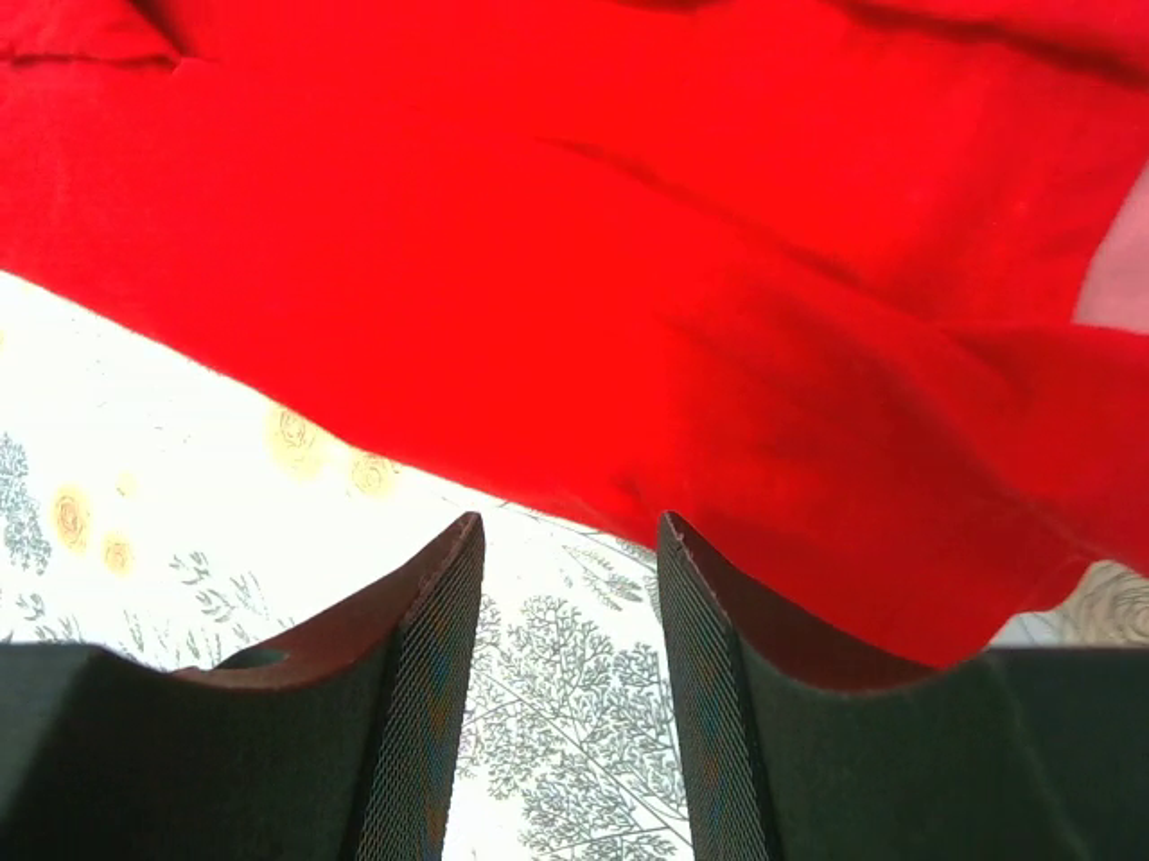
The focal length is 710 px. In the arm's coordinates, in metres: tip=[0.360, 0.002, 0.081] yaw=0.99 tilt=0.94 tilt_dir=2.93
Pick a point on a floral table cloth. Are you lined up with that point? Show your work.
Floral table cloth: at (182, 519)
Going straight down, the gripper lands at: (646, 507)
Error right in the picture ≈ -0.234 m
Error up in the picture ≈ -0.021 m
Picture right, in the arm's axes = (cos(yaw), sin(yaw)) = (cos(0.99), sin(0.99)) = (0.549, 0.836)
Picture up, in the arm's axes = (-sin(yaw), cos(yaw)) = (-0.836, 0.549)
Move = error right × picture right + error up × picture up = -0.234 × (0.549, 0.836) + (-0.021) × (-0.836, 0.549) = (-0.111, -0.207) m
Goal = tip + move = (0.360, 0.002) + (-0.111, -0.207) = (0.249, -0.205) m
Distance to move = √((-0.111)² + (-0.207)²) = 0.235 m
Lined up (within 0.02 m)? 0.235 ≥ 0.02, so no
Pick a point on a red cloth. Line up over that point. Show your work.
Red cloth: at (776, 210)
Going straight down, the gripper lands at: (646, 507)
Error right in the picture ≈ 0.035 m
Error up in the picture ≈ 0.074 m
Picture right, in the arm's axes = (cos(yaw), sin(yaw)) = (cos(0.99), sin(0.99)) = (0.549, 0.836)
Picture up, in the arm's axes = (-sin(yaw), cos(yaw)) = (-0.836, 0.549)
Move = error right × picture right + error up × picture up = 0.035 × (0.549, 0.836) + 0.074 × (-0.836, 0.549) = (-0.043, 0.070) m
Goal = tip + move = (0.360, 0.002) + (-0.043, 0.070) = (0.317, 0.072) m
Distance to move = √((-0.043)² + 0.070²) = 0.082 m
Already lined up (within 0.02 m)? 0.082 ≥ 0.02, so no
